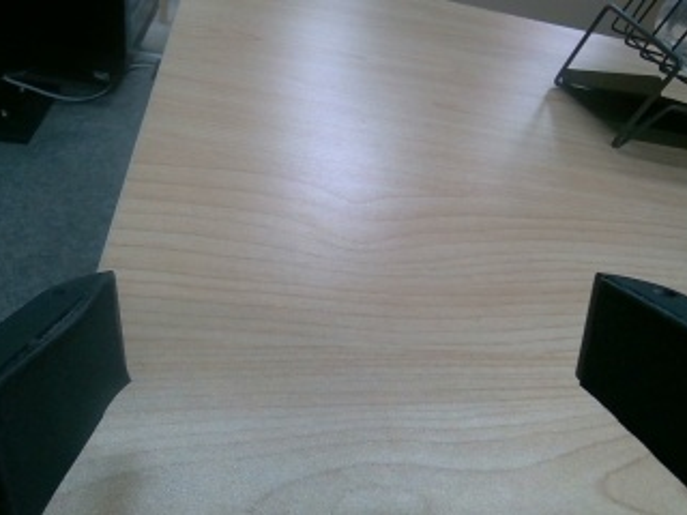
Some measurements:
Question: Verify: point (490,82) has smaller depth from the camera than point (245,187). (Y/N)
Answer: N.

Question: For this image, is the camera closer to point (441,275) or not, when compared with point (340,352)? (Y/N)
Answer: N.

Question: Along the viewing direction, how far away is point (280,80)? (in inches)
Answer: 10.3 inches.

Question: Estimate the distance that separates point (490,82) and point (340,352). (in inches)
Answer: 10.6 inches.

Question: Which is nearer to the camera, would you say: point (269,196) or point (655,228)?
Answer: Point (269,196).

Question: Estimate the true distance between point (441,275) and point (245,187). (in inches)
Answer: 3.4 inches.

